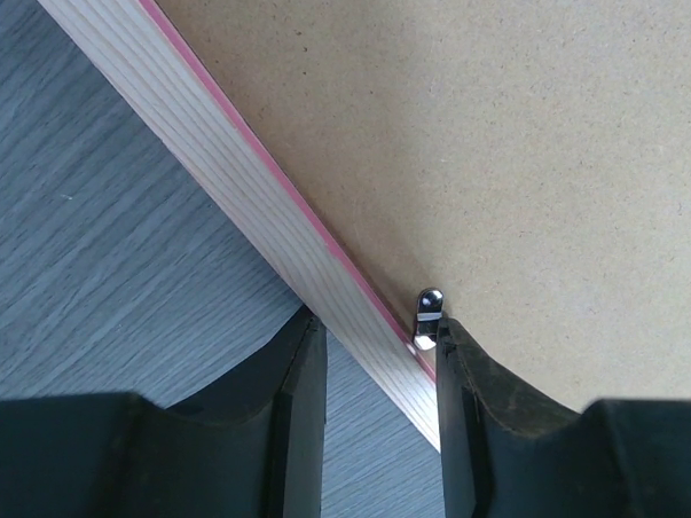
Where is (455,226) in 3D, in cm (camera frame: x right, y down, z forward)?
(3.2, -0.9, 14.0)

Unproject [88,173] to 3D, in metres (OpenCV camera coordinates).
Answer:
(-0.062, -0.021, 0.127)

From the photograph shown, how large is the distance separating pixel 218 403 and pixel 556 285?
0.12m

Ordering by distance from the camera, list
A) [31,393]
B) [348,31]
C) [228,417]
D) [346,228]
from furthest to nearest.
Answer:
[31,393] > [346,228] > [348,31] > [228,417]

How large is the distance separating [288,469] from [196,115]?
0.08m

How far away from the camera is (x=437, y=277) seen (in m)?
0.15

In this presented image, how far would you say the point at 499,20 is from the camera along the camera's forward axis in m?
0.11

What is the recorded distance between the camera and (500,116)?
4.83 inches

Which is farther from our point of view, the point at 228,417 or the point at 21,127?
the point at 21,127

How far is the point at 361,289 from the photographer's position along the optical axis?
143mm

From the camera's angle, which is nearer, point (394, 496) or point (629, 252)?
point (629, 252)

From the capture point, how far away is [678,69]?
4.68 inches

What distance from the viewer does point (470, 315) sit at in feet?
0.53

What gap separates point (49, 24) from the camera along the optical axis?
0.11 m

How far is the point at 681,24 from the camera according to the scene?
0.11 meters

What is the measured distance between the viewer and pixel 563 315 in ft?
0.54

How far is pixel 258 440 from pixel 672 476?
52mm

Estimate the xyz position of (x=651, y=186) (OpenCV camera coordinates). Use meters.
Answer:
(0.091, -0.022, 0.138)

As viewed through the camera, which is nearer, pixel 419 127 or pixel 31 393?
pixel 419 127

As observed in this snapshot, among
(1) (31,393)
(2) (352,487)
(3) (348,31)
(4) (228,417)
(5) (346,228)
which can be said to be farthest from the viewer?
(2) (352,487)

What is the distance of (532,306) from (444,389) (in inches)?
2.20

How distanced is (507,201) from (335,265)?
0.05 m

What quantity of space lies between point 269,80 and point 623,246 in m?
0.12
